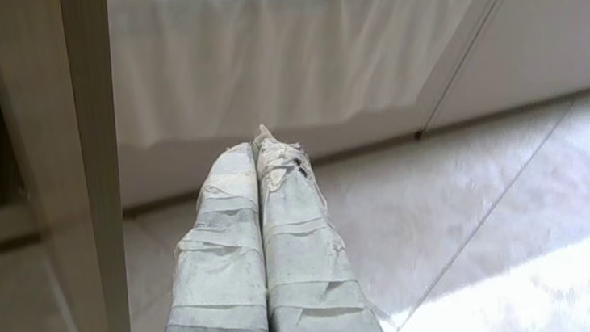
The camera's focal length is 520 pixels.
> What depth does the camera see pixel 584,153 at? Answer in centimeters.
That's 140.9 cm.
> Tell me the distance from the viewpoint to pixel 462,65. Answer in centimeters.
Close to 111.3 cm.
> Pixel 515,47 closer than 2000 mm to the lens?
yes
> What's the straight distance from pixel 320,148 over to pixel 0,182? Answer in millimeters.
Just about 629 mm.
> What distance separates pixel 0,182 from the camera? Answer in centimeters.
83.3 cm, roughly.
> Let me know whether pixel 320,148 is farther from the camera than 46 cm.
yes
